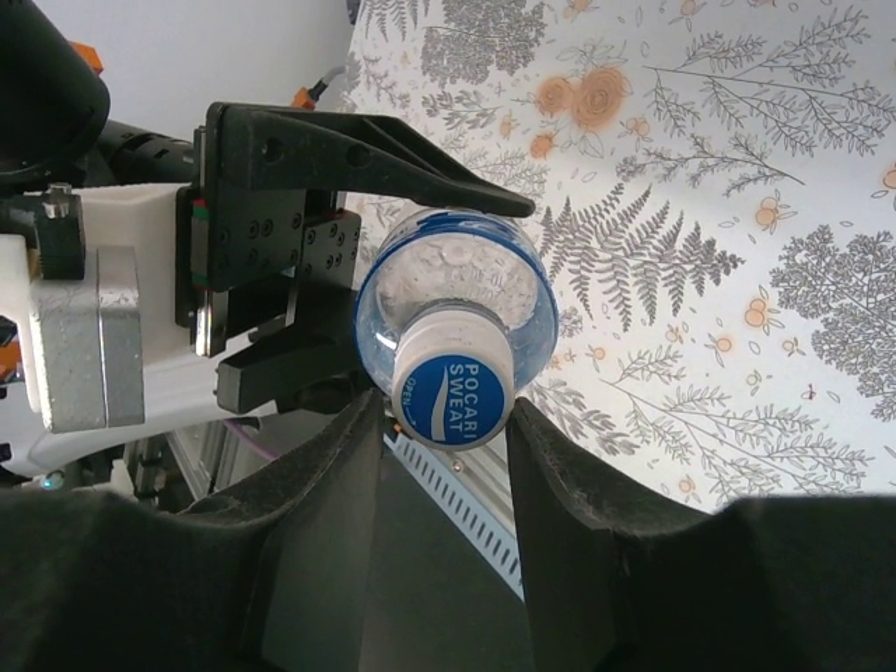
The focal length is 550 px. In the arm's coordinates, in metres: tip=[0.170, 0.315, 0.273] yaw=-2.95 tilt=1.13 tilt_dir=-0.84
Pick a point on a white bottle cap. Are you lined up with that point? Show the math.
White bottle cap: at (452, 388)
Where the gripper would land if lowered vertically: (772, 372)
Offset right in the picture ~ 0.015 m (measured in the arm's xy plane; from this camera angle, the point appears left of the landing spot)
Offset up in the picture ~ 0.006 m (measured in the arm's xy plane; from this camera angle, the point appears below the landing spot)
Picture right, in the arm's axes = (cos(yaw), sin(yaw)) = (cos(-2.95), sin(-2.95)) = (-0.982, -0.190)
Picture up, in the arm's axes = (-sin(yaw), cos(yaw)) = (0.190, -0.982)
Move = offset right * picture right + offset up * picture up = 0.015 * (-0.982, -0.190) + 0.006 * (0.190, -0.982) = (-0.014, -0.009) m
Goal = tip + move = (0.170, 0.315) + (-0.014, -0.009) = (0.156, 0.306) m
Distance to move = sqrt((-0.014)**2 + (-0.009)**2) = 0.017 m
Lined up (within 0.02 m)? 0.017 < 0.02, so yes
